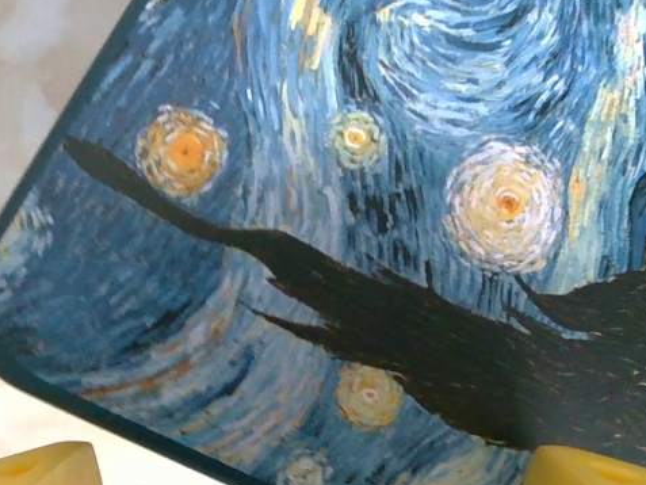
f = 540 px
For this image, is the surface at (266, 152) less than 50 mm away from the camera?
No.
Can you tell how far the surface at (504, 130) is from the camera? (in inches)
3.7 in.
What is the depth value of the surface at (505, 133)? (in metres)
0.094 m.
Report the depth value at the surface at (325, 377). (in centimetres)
8.6 cm.
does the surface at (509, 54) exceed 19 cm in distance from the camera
No.
